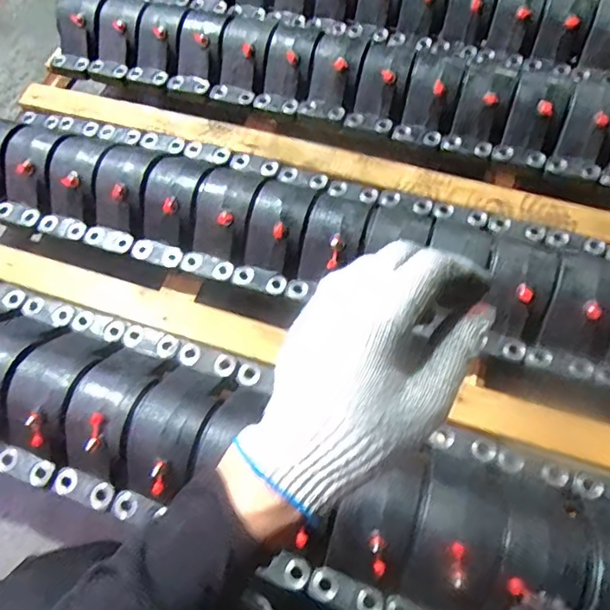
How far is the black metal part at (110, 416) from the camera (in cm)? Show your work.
Edges: (136, 352), (87, 474)
Physical span ≈ 17.4 cm
Apparent span = √((136 − 87)² + (474 − 352)²) = 131 px
Focal length ≈ 540 px
Depth = focal length × physical span ÷ apparent span = 540 × 17.4 ÷ 131 = 71.7 cm
